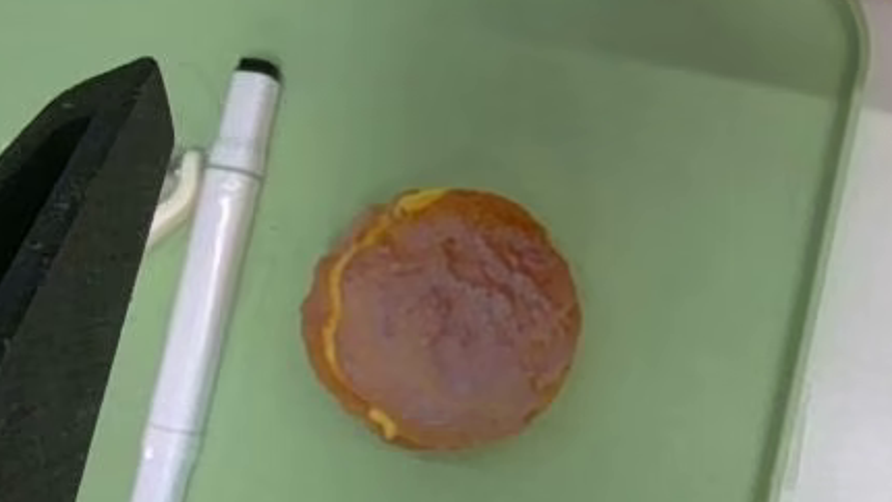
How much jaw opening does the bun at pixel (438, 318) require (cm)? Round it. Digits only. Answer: 7
